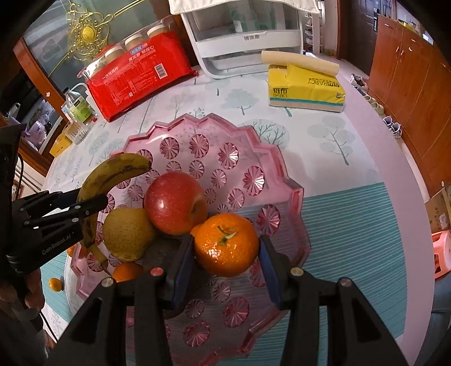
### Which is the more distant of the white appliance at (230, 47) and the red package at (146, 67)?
the red package

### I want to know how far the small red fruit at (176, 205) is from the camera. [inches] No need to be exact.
6in

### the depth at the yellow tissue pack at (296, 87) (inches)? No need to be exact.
9in

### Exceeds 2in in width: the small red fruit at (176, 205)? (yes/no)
yes

